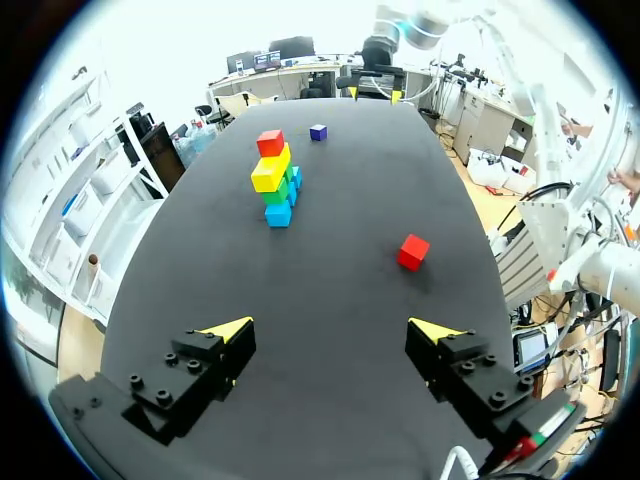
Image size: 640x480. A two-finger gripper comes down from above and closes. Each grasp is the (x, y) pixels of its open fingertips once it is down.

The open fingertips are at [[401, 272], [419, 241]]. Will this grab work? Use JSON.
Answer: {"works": true}

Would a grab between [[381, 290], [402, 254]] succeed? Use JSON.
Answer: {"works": false, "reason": "finger_hits_object"}

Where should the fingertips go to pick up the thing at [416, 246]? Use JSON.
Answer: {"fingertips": [[395, 246], [427, 265]]}

